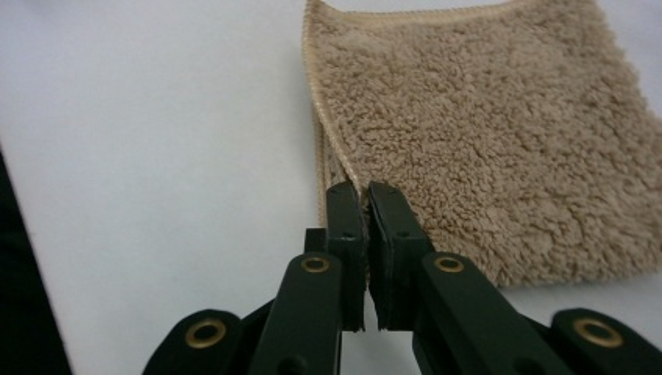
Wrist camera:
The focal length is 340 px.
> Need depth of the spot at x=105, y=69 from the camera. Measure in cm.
18.8
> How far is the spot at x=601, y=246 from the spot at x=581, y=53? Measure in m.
0.091
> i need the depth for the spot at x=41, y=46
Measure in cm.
20.1
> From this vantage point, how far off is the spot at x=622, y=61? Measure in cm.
14.2
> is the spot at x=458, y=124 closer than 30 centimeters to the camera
yes
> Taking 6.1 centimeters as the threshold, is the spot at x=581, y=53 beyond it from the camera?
yes
